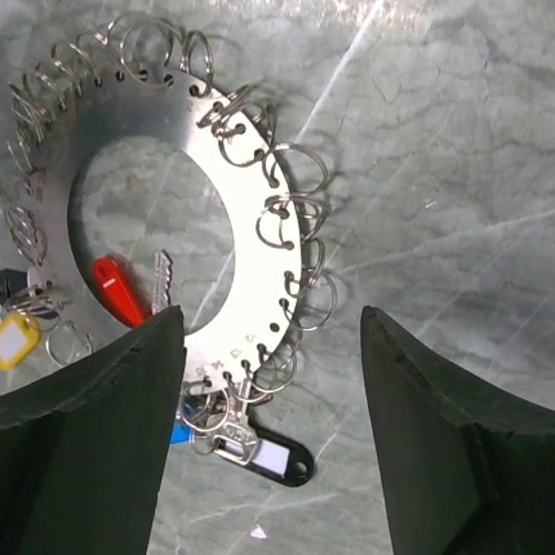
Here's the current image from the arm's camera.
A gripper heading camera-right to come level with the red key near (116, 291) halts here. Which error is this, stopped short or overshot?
overshot
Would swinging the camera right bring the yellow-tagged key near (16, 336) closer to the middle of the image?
no
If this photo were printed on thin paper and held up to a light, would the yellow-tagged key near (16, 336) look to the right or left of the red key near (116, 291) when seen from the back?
right
